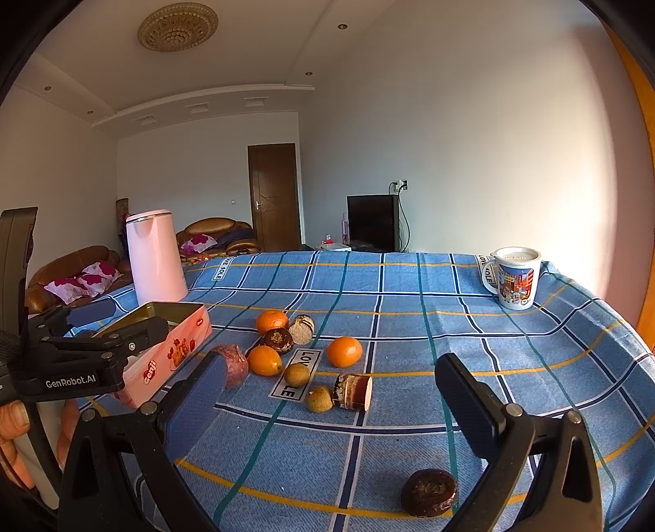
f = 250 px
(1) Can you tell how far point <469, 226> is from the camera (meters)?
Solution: around 1.255m
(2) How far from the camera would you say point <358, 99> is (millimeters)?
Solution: around 2031mm
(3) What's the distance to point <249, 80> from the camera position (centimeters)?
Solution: around 263.4cm
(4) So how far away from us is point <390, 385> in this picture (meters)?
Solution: around 0.242m
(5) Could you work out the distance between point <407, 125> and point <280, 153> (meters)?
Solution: around 3.296m
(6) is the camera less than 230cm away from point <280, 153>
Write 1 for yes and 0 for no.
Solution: 0
